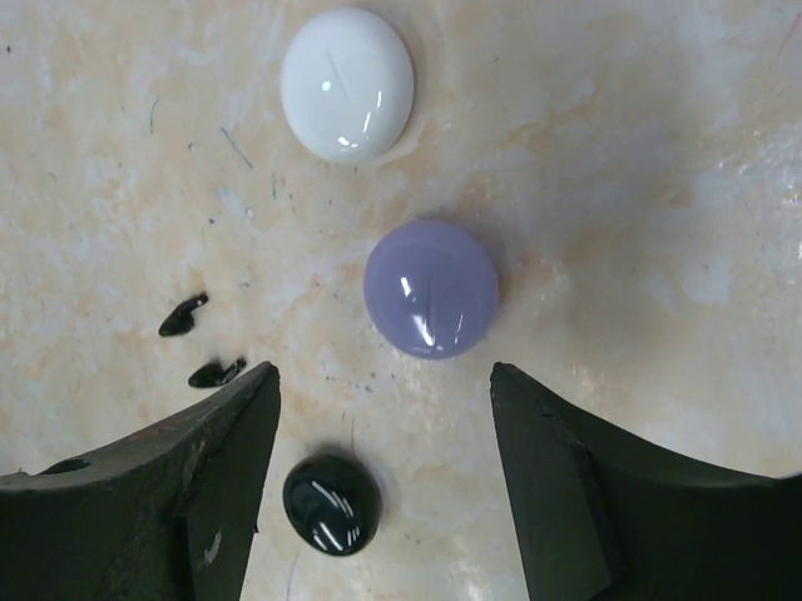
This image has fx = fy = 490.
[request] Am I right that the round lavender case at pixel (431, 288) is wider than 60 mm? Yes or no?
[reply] no
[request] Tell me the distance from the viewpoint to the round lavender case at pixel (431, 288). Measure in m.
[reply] 0.164 m
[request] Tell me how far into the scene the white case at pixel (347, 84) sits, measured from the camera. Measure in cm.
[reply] 15.9 cm
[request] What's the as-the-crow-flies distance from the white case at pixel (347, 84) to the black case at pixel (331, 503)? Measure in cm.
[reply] 17.0 cm
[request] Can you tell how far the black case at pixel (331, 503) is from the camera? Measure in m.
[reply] 0.216 m
